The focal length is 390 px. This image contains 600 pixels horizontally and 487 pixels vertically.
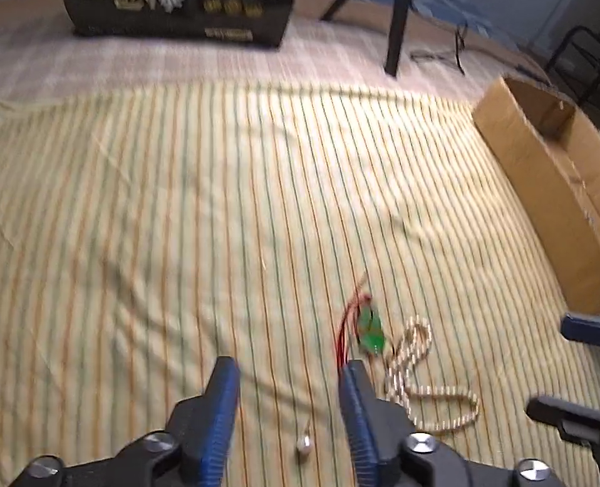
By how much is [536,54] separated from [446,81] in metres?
2.060

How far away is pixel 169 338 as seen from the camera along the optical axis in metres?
0.187

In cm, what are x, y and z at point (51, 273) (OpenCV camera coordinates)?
(-14.0, 1.5, 18.6)

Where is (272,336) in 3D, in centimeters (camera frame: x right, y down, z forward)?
(-1.5, 5.0, 20.3)

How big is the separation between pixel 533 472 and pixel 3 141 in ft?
1.123

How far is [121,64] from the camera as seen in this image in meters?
0.299

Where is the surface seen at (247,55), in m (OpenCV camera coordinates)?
(-0.049, -0.185, 0.346)

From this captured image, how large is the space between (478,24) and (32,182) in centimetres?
87.4

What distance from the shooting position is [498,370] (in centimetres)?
22.4

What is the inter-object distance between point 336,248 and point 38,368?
189mm

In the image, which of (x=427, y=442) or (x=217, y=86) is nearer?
(x=427, y=442)

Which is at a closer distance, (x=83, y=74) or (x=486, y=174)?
(x=83, y=74)

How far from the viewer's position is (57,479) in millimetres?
55

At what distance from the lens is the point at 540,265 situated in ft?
0.942

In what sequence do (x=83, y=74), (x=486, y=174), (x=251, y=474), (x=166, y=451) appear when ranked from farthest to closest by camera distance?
1. (x=486, y=174)
2. (x=83, y=74)
3. (x=251, y=474)
4. (x=166, y=451)

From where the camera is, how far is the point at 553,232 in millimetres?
284

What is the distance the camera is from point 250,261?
0.737ft

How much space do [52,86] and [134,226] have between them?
18.0 cm

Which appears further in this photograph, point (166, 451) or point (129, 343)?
point (129, 343)

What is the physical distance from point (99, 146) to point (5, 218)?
0.084 metres

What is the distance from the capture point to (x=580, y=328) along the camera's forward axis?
177 mm

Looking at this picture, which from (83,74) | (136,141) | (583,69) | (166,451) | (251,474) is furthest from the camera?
(583,69)

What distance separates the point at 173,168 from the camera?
248mm
